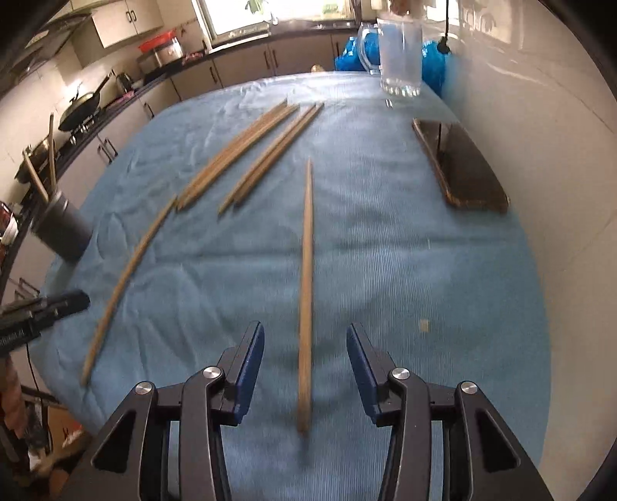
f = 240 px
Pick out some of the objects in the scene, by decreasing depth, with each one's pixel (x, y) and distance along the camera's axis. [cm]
- wooden chopstick: [265, 117], 30.3 cm
- wooden chopstick: [197, 189], 23.4 cm
- wooden chopstick: [255, 177], 23.0 cm
- wooden chopstick: [230, 198], 22.0 cm
- wooden chopstick: [304, 403], 12.5 cm

